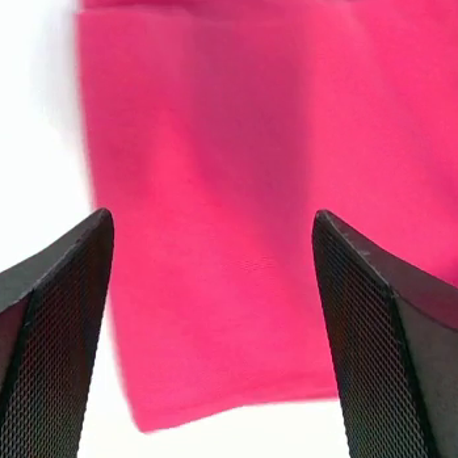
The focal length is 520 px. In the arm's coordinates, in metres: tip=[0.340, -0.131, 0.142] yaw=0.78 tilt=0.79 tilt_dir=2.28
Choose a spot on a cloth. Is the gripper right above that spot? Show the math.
Cloth: pixel (445, 110)
Spot straight below the gripper: (196, 179)
Error right in the image ≈ 0.126 m
Error up in the image ≈ 0.035 m
Image right, in the arm's axes = (cos(yaw), sin(yaw)) = (cos(0.78), sin(0.78)) = (0.711, 0.703)
Image up, in the arm's axes = (-sin(yaw), cos(yaw)) = (-0.703, 0.711)
Move = error right × image right + error up × image up = 0.126 × (0.711, 0.703) + 0.035 × (-0.703, 0.711) = (0.065, 0.113) m
Goal = tip + move = (0.340, -0.131) + (0.065, 0.113) = (0.405, -0.018) m
Distance to move = √(0.065² + 0.113²) = 0.130 m
Lined up (within 0.02 m)? 0.130 ≥ 0.02, so no
